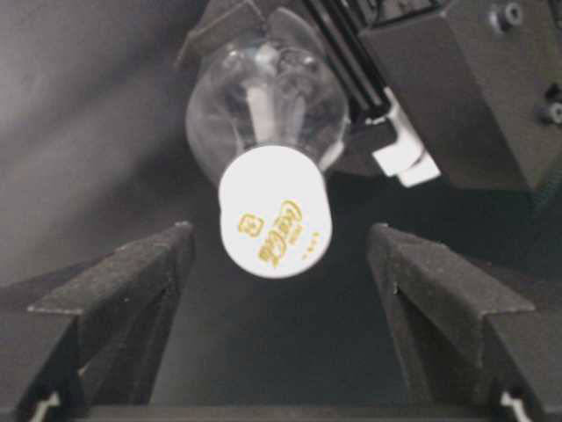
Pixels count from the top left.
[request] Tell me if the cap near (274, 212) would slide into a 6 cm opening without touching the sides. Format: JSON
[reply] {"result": true}
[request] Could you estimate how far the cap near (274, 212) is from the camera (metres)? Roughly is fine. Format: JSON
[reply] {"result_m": 0.16}
